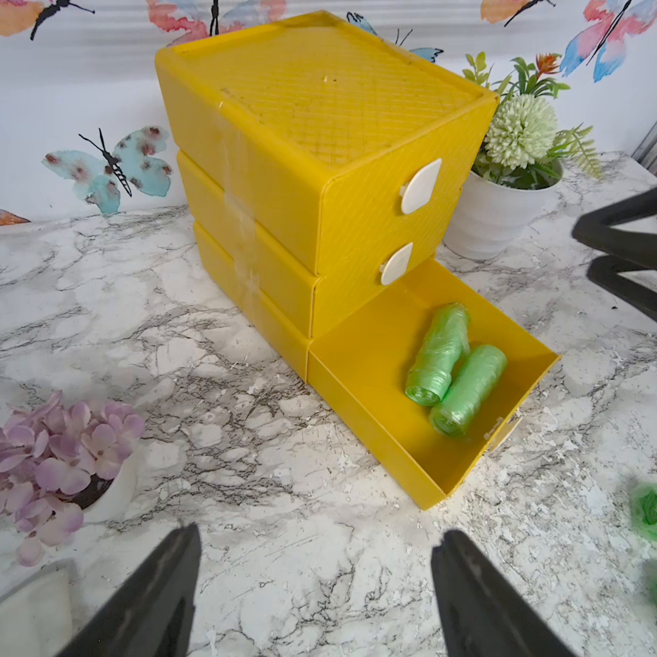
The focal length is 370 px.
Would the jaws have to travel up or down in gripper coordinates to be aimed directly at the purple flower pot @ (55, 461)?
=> Down
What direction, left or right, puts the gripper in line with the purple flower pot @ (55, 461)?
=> Left
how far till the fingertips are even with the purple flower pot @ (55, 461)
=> 10.8 cm
